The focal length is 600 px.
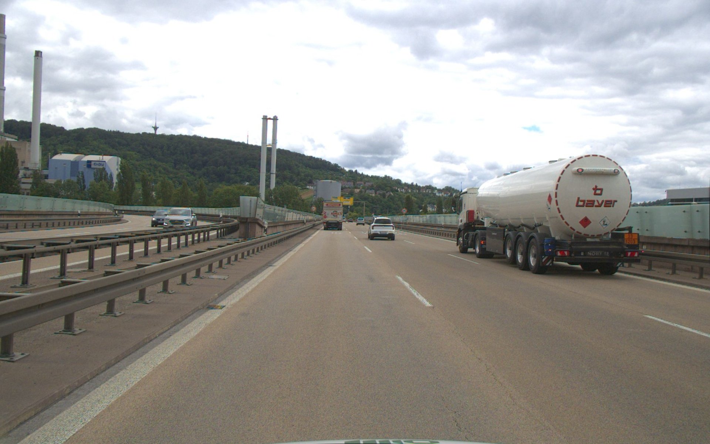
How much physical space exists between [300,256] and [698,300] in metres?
14.7

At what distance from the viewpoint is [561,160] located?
18.7 m

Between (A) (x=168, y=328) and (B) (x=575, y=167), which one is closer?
(A) (x=168, y=328)

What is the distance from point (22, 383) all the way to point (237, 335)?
3034mm

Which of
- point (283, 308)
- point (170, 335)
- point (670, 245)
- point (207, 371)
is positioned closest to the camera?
point (207, 371)

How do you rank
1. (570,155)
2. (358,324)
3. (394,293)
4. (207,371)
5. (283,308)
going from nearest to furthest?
(207,371) < (358,324) < (283,308) < (394,293) < (570,155)

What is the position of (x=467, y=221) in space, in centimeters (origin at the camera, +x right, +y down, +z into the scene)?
(507, 13, 2845)

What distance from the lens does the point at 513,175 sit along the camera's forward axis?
73.7 ft

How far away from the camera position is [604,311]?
1034 cm

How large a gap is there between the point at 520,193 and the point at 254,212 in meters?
14.7

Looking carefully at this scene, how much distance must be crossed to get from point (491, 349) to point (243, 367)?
2.95 meters

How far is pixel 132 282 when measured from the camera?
8.26 m

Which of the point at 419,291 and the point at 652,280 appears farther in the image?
the point at 652,280

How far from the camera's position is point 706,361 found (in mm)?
6738

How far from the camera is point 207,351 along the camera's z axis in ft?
22.6

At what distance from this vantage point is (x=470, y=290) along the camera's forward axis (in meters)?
13.1

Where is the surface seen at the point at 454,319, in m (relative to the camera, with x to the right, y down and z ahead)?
(1.44, 1.48, 9.21)

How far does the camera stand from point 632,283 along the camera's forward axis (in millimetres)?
15209

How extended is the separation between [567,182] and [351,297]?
7.84m

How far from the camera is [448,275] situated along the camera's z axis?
1675cm

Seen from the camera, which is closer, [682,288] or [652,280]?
[682,288]

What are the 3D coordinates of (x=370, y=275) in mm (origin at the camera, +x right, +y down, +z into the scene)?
(270, 1497, 16577)

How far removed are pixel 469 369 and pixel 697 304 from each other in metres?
7.56
